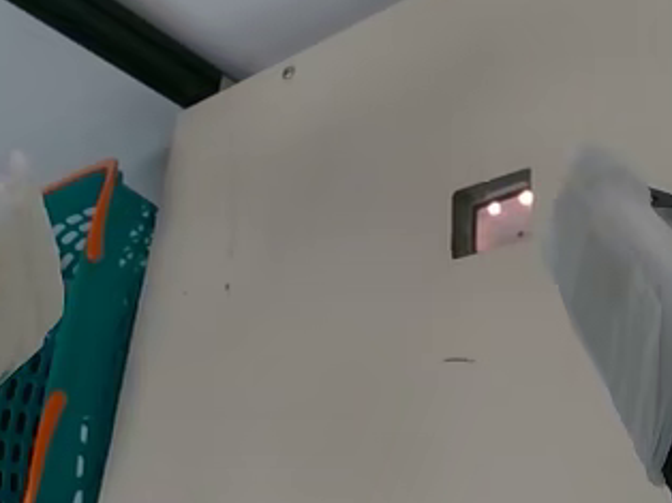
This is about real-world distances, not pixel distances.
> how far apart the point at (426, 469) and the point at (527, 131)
22.6 cm
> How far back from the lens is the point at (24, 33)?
85.6 cm
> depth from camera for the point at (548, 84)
55.0 cm
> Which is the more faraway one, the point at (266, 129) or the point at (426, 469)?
the point at (266, 129)
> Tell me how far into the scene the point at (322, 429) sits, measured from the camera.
58.6 cm
